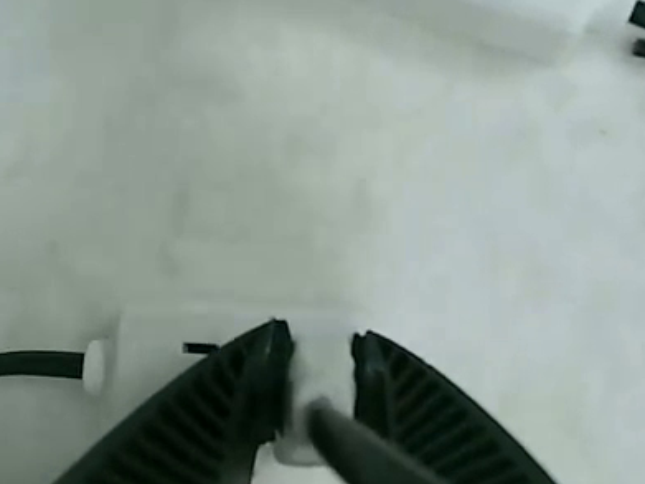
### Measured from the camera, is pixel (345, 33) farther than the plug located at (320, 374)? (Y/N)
Y

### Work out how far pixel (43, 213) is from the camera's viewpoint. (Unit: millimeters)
163 millimeters

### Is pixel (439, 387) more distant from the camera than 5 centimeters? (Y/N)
Y

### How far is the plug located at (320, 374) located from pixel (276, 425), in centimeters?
1.1 centimeters

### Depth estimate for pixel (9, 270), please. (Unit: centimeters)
16.3 centimeters

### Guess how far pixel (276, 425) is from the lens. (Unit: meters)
0.124 meters

